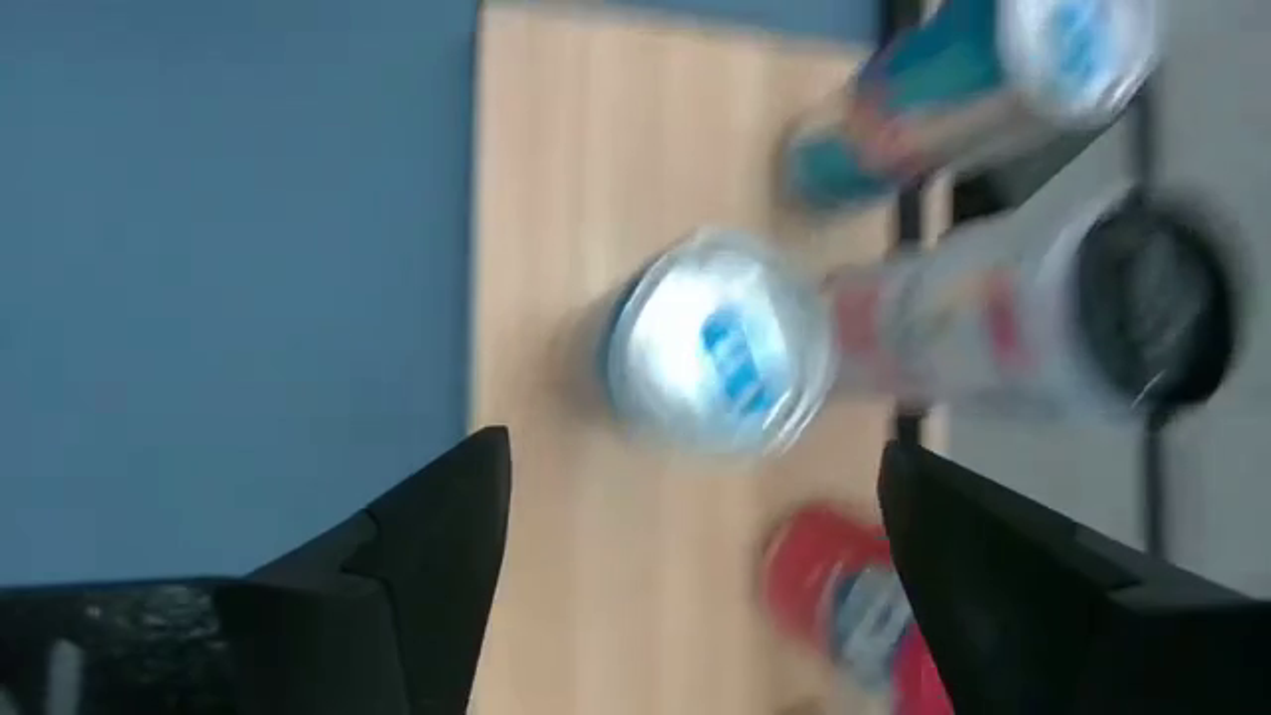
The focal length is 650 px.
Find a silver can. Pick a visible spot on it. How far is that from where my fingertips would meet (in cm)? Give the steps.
Where the fingertips would meet: at (705, 470), depth ≈ 10.9 cm
Silver can: at (1069, 320), depth ≈ 15.0 cm
Ahead = object depth − fingertip depth = 15.0 − 10.9 = 4.1 cm
Right of the fingertips ≈ 8.9 cm
Down from the fingertips ≈ -2.8 cm
Total distance = √(ahead² + right² + down²) = √(4.1² + 8.9² + (-2.8)²) = 10.2 cm
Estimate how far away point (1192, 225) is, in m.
0.150
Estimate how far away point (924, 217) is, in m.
0.346
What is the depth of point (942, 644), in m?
0.087
